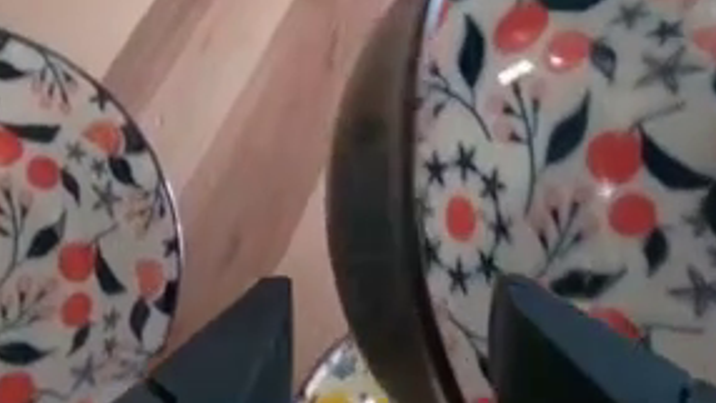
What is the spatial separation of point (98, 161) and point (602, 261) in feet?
0.451

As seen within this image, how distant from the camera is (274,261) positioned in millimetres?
295

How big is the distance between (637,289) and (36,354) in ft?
0.531

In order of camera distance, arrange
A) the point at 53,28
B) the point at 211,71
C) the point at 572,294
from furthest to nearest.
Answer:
the point at 211,71, the point at 53,28, the point at 572,294

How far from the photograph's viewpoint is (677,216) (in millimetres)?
186

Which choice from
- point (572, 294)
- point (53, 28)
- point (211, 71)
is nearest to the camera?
point (572, 294)

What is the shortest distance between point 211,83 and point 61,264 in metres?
0.091

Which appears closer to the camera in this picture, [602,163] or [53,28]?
[602,163]

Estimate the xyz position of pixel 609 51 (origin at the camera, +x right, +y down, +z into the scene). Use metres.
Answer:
(0.058, -0.035, 0.189)

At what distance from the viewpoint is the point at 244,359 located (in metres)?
0.078

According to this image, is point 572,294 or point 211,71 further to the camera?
point 211,71

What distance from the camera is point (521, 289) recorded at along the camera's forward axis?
101 mm

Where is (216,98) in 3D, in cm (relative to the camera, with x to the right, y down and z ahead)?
(-5.2, -3.8, 29.6)

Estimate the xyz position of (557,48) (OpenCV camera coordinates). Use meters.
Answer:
(0.046, -0.035, 0.187)

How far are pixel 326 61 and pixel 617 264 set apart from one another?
17.1cm

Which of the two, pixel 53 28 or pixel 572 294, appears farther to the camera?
pixel 53 28

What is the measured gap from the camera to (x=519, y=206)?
0.608 feet

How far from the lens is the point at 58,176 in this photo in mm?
236

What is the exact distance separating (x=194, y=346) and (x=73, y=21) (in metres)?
0.223

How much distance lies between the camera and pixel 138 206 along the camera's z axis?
0.225 metres

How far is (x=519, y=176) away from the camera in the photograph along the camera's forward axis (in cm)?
18.6

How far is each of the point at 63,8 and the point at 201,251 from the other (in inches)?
3.79

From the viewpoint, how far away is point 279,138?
306mm
